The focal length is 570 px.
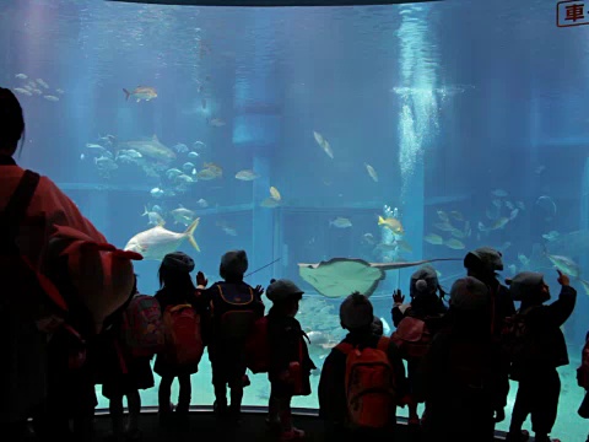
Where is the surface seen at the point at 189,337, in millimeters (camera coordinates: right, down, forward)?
(-767, 847, 4156)

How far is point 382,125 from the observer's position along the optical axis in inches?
1801

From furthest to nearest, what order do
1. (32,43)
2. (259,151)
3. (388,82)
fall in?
(259,151)
(388,82)
(32,43)

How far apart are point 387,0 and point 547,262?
20.1 meters

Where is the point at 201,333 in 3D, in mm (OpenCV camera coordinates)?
(-693, 839, 4250)

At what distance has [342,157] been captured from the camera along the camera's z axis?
5200 cm

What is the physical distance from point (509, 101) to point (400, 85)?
10925mm

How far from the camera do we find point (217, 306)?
424 centimetres

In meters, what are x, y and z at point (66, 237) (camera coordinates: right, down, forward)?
(-0.87, 0.06, 2.18)

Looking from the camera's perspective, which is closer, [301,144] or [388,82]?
[388,82]

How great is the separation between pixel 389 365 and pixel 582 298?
91.6ft

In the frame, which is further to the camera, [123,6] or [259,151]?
[259,151]

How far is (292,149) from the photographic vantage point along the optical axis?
54375 millimetres

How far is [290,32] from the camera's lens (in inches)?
936

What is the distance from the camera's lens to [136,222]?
2144 inches

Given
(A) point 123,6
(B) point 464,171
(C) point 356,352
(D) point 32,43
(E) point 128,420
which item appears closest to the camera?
(C) point 356,352

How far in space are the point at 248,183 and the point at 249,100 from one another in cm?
1259

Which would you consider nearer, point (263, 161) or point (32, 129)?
point (263, 161)

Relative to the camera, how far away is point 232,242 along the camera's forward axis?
140 ft

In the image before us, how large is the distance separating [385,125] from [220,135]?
14779mm

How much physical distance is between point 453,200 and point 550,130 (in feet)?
28.9

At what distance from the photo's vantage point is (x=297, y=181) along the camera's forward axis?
5666cm

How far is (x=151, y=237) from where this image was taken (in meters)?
13.8
